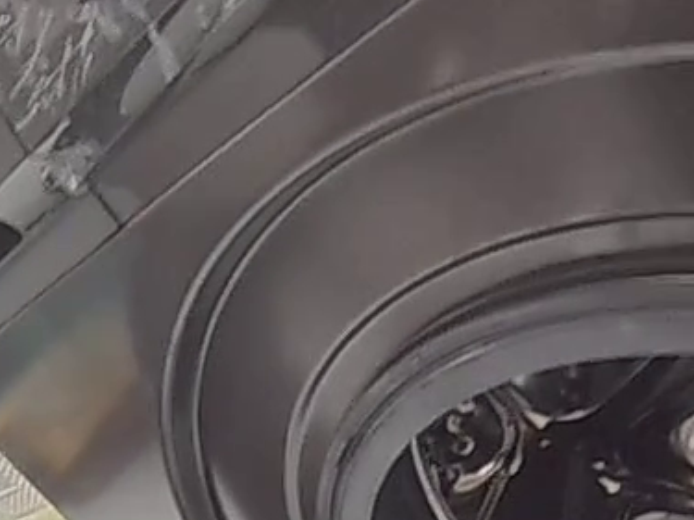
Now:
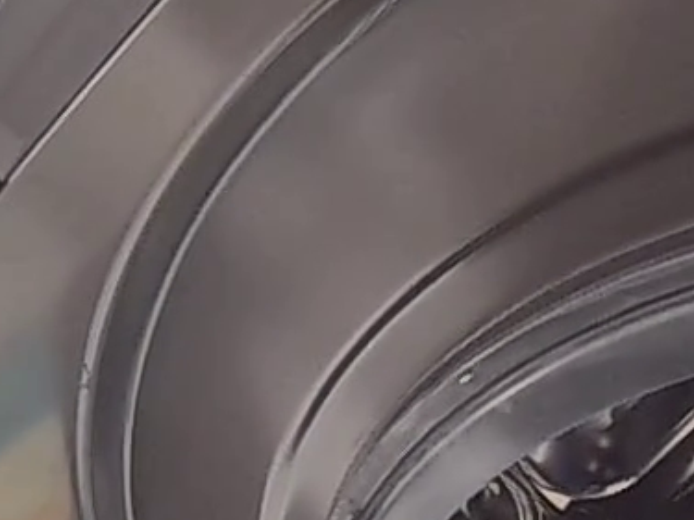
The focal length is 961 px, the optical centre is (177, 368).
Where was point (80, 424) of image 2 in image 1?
[165, 373]
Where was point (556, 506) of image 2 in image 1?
[535, 424]
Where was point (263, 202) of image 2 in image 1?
[295, 249]
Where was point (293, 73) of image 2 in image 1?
[314, 182]
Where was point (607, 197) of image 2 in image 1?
[498, 262]
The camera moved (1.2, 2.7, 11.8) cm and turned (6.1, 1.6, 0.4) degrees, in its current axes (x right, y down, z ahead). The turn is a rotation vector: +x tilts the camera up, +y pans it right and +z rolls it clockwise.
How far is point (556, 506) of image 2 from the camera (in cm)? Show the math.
Match in image 1: (535, 424)
Lens distortion: too large to triangulate
Depth by eye ≈ 56.9 cm
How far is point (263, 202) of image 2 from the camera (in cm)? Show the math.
Match in image 1: (295, 249)
Lens distortion: small
Corrected for the turn = (295, 249) rotated by (-6.1, -1.6, -0.4) degrees = (267, 351)
Disparity in y = 351 − 202 = 149 px
Pixels from centre = 351 − 368 = -17 px
Depth = (focal length × move down − pixels from centre × move ahead) ÷ disparity = (961 × 2.7 − (-17) × 11.8) ÷ 149 = (2594.7 − (-200.6)) ÷ 149 = 2795.3 ÷ 149 = 18.8 cm
